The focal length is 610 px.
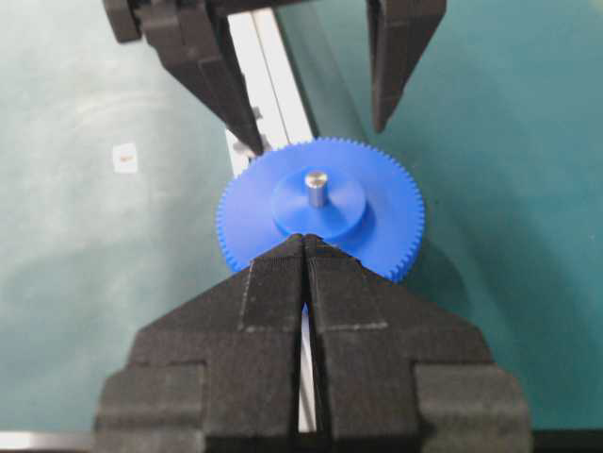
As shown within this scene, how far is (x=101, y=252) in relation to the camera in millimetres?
414

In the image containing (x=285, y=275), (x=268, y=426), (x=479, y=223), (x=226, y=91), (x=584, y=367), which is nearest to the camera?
(x=268, y=426)

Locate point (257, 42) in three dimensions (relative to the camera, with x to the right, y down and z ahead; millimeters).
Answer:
(-34, -162, 517)

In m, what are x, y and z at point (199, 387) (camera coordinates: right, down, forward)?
(-0.013, 0.020, 0.081)

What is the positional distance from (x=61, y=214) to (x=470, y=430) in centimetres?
40.9

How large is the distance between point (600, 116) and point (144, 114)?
1.150 feet

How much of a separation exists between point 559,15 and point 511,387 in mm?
535

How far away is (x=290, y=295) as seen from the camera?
0.112 metres

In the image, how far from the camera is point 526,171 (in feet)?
1.398

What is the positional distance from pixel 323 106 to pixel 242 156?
0.311ft

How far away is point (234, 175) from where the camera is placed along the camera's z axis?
1.449 ft

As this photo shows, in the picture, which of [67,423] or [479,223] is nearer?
[67,423]

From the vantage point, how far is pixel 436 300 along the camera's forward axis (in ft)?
1.215

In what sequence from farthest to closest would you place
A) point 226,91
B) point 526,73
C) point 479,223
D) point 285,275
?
point 526,73 → point 479,223 → point 226,91 → point 285,275

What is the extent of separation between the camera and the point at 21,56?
1.834 feet

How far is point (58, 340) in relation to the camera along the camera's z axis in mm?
376

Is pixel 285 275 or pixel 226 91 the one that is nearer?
pixel 285 275

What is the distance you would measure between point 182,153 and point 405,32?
269 mm

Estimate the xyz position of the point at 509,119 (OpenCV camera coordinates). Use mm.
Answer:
(158, -87, 458)

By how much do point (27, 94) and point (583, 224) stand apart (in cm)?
44.9

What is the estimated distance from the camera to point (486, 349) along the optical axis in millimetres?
85

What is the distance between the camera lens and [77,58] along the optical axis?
0.548 metres

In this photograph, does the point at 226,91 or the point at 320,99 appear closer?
the point at 226,91
